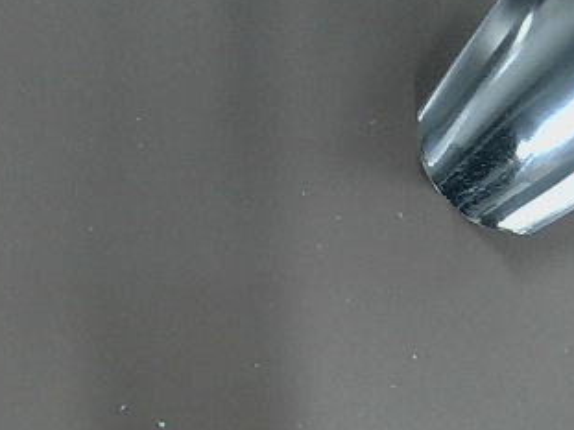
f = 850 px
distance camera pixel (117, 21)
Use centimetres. Roughly 39.5 centimetres
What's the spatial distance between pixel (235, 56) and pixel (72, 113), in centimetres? Roughly 7.8 centimetres
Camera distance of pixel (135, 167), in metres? Roughly 0.389 metres
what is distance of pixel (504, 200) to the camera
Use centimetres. Roughly 35.7 centimetres
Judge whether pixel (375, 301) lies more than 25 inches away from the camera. No
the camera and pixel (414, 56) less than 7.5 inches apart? No
